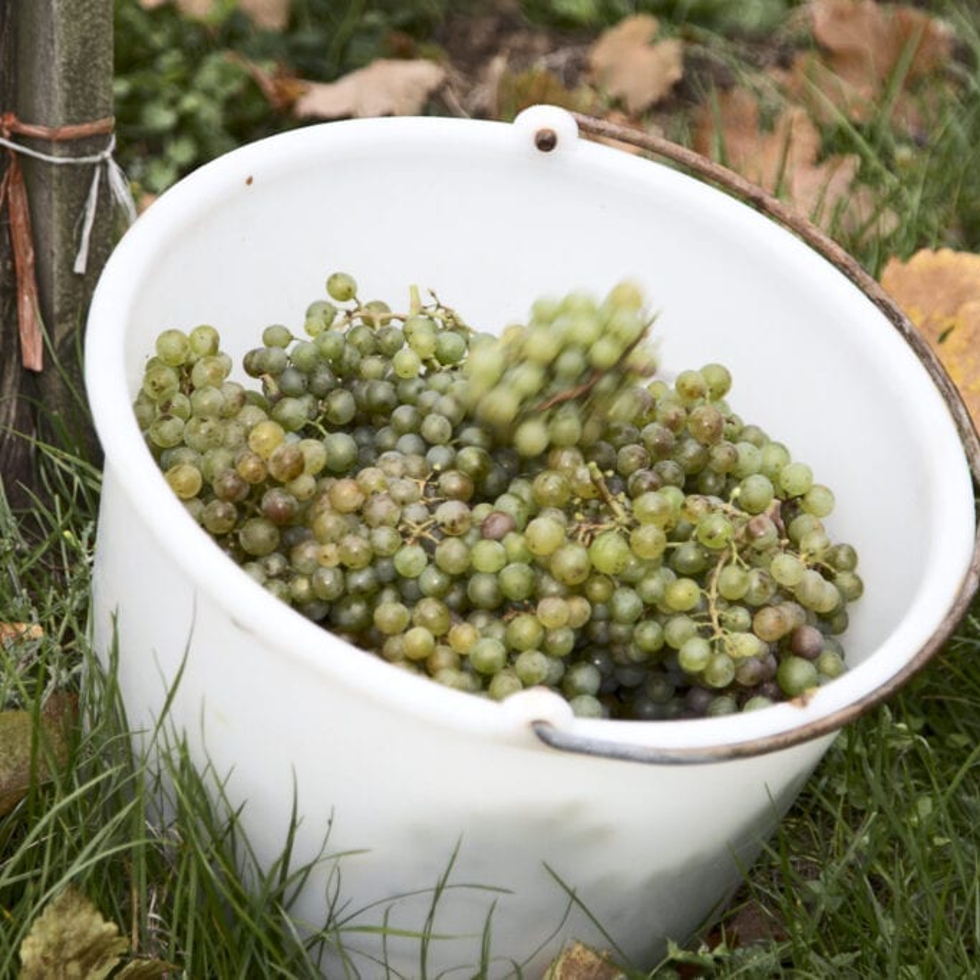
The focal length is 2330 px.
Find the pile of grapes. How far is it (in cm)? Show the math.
Pixel: (510, 502)
Edge pixels: (139, 390), (845, 609)
Span in the image = √((845 - 139)² + (609 - 390)²) = 739 px
True span ≈ 23.9 cm
Distance from the camera = focal length × true span / span in the image = 2330 × 23.9 / 739 = 75.4 cm
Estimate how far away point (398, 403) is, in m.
0.79
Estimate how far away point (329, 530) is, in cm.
73.0
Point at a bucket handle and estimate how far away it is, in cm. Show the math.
Pixel: (929, 363)
Edge pixels: (766, 191), (828, 733)
Span in the image = √((828 - 766)² + (733 - 191)²) = 546 px
True span ≈ 18.3 cm
Distance from the camera = focal length × true span / span in the image = 2330 × 18.3 / 546 = 78.1 cm
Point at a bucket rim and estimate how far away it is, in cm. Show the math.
Pixel: (438, 693)
Edge pixels: (101, 283), (946, 634)
Span in the image = √((946 - 101)² + (634 - 283)²) = 915 px
True span ≈ 27.4 cm
Distance from the camera = focal length × true span / span in the image = 2330 × 27.4 / 915 = 69.8 cm
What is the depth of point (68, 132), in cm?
79.8
